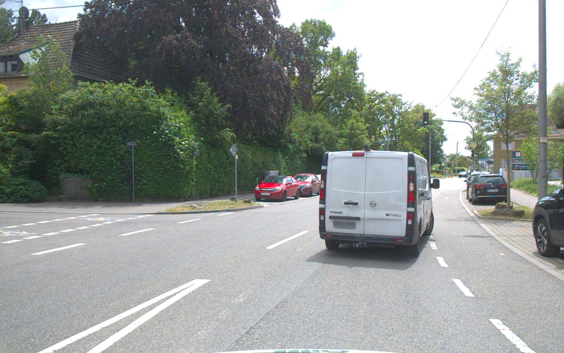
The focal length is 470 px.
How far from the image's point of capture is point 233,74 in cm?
3324

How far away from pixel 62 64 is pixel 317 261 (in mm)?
22730

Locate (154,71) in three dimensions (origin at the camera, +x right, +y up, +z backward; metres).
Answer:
(-9.43, 6.99, -34.00)

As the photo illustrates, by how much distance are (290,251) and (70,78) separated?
21.3 meters

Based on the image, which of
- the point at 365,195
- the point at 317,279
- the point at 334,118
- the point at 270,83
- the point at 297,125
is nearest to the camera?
the point at 317,279

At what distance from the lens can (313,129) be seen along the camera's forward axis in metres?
46.4

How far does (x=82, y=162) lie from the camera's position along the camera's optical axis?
73.2 ft

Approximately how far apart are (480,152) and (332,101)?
2459 cm

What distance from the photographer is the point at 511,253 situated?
379 inches

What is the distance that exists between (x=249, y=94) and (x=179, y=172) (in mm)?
8408

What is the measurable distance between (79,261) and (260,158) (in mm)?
25896

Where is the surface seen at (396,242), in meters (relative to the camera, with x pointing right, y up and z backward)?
(1.94, -1.16, -8.37)

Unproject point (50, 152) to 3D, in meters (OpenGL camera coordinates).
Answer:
(-11.59, 0.97, -23.30)

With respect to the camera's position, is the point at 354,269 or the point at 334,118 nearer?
the point at 354,269

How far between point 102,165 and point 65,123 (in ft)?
8.33

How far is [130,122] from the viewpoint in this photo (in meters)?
23.4

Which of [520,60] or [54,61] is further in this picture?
[54,61]

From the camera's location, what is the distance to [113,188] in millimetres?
22962

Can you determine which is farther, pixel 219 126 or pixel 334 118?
pixel 334 118

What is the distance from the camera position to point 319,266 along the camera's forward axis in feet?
25.8

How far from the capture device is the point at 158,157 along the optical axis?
23792mm

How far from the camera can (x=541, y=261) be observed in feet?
27.8

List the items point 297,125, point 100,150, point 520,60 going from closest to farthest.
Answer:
point 520,60 → point 100,150 → point 297,125
